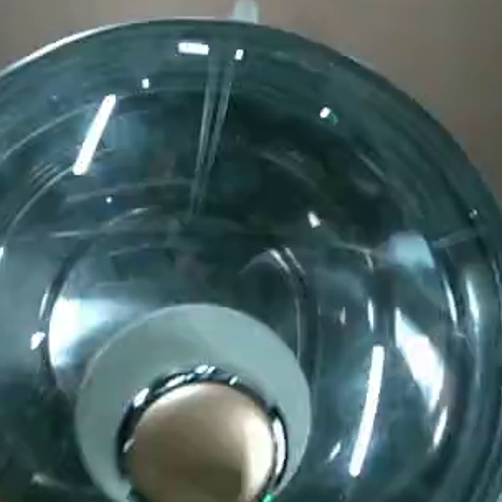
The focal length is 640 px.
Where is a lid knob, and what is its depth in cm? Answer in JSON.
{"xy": [205, 445], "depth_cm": 16.1}
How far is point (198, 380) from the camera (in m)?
0.160
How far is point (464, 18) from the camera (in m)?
0.334
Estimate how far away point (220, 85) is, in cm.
20.5
